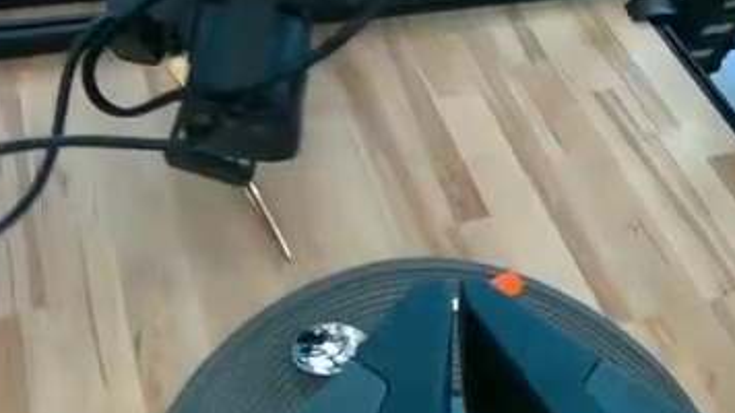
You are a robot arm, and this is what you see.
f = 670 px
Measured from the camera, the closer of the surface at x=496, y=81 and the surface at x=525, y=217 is the surface at x=525, y=217.
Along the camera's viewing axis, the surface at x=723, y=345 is 47 centimetres out.
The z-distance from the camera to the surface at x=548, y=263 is 49 centimetres.
